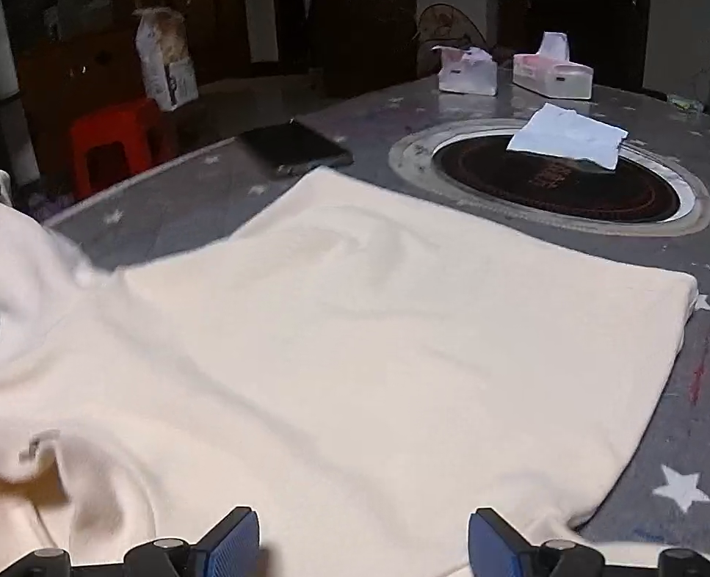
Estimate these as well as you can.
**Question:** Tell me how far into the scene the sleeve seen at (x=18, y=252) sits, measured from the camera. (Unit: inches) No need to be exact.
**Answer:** 12 inches

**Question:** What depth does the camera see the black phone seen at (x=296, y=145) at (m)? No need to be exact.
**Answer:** 0.53 meters

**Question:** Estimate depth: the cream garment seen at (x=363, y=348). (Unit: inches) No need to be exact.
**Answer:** 10 inches

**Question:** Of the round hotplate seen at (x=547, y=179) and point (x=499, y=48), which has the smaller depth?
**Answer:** the round hotplate seen at (x=547, y=179)

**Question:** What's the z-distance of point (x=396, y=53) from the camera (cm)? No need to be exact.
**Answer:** 406 centimeters

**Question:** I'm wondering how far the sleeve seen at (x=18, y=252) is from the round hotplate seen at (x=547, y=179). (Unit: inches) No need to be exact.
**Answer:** 17 inches

